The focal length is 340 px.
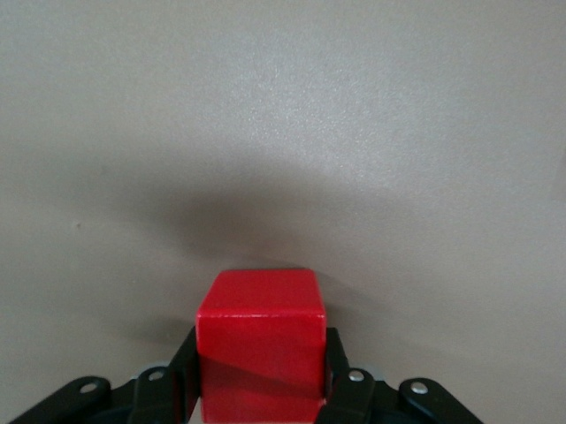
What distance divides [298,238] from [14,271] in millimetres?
148

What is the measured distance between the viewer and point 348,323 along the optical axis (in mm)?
184

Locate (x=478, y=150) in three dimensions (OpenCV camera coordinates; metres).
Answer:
(0.095, -0.032, 0.169)

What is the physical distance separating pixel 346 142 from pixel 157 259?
0.11 m

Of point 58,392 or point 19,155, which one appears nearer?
point 58,392

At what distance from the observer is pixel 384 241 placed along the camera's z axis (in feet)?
0.58

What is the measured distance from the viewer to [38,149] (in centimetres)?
16.5

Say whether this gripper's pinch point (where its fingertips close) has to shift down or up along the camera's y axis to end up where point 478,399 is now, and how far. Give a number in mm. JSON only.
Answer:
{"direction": "down", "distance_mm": 43}

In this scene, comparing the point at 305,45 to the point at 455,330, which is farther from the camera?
the point at 455,330

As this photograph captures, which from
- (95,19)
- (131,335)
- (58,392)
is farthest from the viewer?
(131,335)

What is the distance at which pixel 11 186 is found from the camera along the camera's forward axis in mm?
168

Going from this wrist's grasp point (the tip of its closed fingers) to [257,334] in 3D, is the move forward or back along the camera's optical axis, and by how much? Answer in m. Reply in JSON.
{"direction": "back", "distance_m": 0.036}

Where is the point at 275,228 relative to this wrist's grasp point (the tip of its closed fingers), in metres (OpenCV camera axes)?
(0.005, -0.056, 0.010)

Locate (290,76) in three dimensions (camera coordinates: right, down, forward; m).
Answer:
(0.002, -0.066, 0.161)

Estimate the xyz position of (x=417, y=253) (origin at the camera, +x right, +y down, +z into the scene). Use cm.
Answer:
(6.9, 1.9, 17.8)

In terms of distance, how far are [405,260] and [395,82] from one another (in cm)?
8.9

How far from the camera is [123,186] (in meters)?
0.17

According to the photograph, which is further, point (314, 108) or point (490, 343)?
point (490, 343)

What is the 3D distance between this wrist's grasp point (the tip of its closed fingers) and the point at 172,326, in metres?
0.05

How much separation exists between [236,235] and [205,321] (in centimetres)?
5.6

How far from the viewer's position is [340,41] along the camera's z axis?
6.26 inches

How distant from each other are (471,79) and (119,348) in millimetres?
227

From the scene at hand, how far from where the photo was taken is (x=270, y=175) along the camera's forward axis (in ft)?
0.56

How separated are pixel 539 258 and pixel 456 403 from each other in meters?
0.12

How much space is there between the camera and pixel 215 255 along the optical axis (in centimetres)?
17.6

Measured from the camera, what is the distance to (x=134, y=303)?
18.0 centimetres

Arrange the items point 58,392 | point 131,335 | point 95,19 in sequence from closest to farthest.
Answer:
point 58,392
point 95,19
point 131,335
